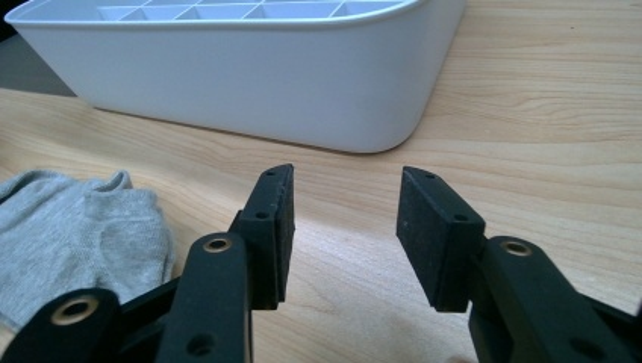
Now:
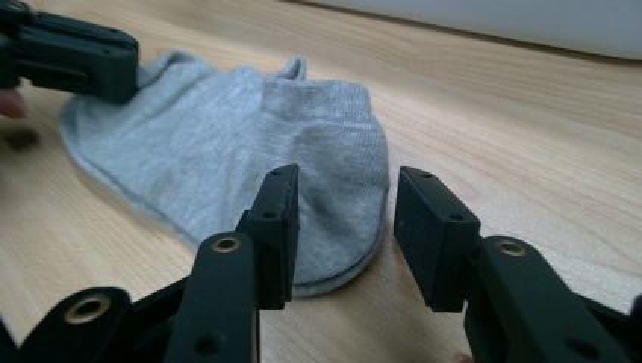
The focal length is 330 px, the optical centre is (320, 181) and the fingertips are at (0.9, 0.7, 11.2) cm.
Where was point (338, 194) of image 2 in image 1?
[130, 269]
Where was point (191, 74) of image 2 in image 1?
[49, 189]
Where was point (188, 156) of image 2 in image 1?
[29, 259]
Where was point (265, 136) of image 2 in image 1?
[84, 235]
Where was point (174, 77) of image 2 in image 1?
[32, 193]
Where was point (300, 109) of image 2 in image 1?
[104, 212]
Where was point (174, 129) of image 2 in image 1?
[22, 238]
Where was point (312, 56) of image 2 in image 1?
[157, 164]
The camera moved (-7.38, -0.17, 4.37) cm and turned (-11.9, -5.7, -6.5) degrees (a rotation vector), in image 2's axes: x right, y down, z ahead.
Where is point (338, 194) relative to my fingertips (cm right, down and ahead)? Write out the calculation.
Match in image 1: (130, 269)
Lens distortion: small
Without the rotation = (130, 269) rotated by (11.9, 5.7, 6.5) degrees = (171, 178)
Disparity in x = 171 − 338 = -167 px
Pixels from centre = 171 − 320 = -149 px
Depth = (focal length × move right − pixels from centre × move ahead) ÷ disparity = (330 × (-7.38) − (-149) × 4.37) ÷ (-167) = (-2435.4 − (-651.13)) ÷ (-167) = -1784.27 ÷ (-167) = 10.7 cm
Right of the camera = (x − centre x) × depth ÷ focal length = (338 − 320) × 10.7 ÷ 330 = 0.6 cm
Down from the camera = (y − centre y) × depth ÷ focal length = (194 − 181) × 10.7 ÷ 330 = 0.4 cm
From the fingertips = (right, down, depth) − fingertips = (0.6, 0.4, 10.7) − (0.9, 0.7, 11.2) = (-0.3, -0.3, -0.5) cm
Is that point where the fingertips would close? yes
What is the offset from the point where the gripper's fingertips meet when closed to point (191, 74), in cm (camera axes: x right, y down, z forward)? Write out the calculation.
Match in image 1: (49, 189)
Lens distortion: small
Without the rotation = (49, 189) rotated by (11.9, 5.7, 6.5) degrees = (99, 94)
Disparity in x = 99 − 191 = -92 px
Pixels from centre = 99 − 320 = -221 px
Depth = (focal length × move right − pixels from centre × move ahead) ÷ disparity = (330 × (-7.38) − (-221) × 4.37) ÷ (-92) = (-2435.4 − (-965.77)) ÷ (-92) = -1469.63 ÷ (-92) = 16.0 cm
Right of the camera = (x − centre x) × depth ÷ focal length = (191 − 320) × 16.0 ÷ 330 = -6.3 cm
Down from the camera = (y − centre y) × depth ÷ focal length = (74 − 181) × 16.0 ÷ 330 = -5.2 cm
From the fingertips = (right, down, depth) − fingertips = (-6.3, -5.2, 16.0) − (0.9, 0.7, 11.2) = (-7.2, -5.9, 4.8) cm
Is that point where the fingertips would close? no
